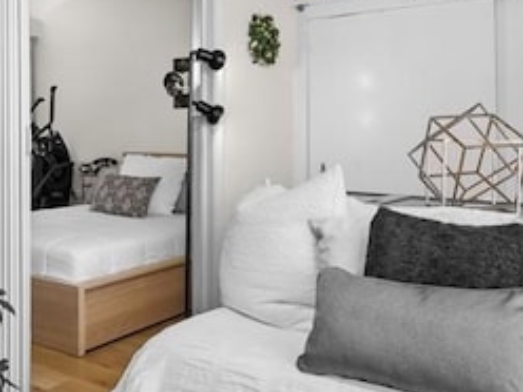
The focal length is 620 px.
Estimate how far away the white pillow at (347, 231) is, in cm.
189.3
